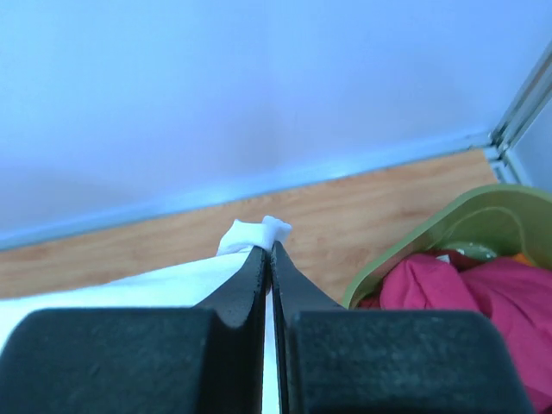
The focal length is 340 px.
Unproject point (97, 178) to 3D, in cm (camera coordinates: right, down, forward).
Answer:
(-28.4, -4.5, 54.0)

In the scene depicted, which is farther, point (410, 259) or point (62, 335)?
point (410, 259)

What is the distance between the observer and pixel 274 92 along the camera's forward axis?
43.3 centimetres

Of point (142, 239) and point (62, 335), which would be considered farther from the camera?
point (142, 239)

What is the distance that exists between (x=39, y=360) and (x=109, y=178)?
57.2 centimetres

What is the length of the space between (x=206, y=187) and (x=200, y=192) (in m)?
0.017

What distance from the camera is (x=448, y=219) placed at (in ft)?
1.209

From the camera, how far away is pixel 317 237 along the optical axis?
0.547 meters

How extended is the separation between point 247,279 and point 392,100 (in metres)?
0.449

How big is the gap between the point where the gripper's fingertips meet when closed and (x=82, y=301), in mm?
135

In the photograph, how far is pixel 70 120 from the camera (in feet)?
1.396

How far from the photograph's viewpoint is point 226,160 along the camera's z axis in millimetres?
546

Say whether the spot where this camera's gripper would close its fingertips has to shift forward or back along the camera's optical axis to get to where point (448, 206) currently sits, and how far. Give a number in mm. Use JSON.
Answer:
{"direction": "forward", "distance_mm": 206}

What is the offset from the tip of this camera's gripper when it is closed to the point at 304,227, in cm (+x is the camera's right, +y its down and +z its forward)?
(5.5, 1.6, 41.0)

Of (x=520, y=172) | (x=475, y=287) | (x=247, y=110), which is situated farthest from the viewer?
(x=520, y=172)

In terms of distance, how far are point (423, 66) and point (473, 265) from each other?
10.37 inches

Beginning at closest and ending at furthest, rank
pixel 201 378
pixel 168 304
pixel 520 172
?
pixel 201 378, pixel 168 304, pixel 520 172

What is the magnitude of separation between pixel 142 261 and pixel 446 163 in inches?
21.65

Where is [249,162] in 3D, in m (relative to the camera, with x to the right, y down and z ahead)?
(-0.038, -0.072, 0.560)

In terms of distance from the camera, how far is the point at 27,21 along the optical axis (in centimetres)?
31.3

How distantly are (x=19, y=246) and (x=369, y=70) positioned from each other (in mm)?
716

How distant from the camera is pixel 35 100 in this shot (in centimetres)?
39.2

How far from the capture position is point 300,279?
0.324 feet

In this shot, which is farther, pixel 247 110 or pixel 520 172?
pixel 520 172

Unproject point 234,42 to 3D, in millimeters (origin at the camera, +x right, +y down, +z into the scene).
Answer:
(-41, -178, 362)

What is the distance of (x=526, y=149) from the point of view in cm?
53.8

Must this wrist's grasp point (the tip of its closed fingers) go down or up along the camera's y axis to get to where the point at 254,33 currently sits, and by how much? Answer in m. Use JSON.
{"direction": "up", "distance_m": 0.205}
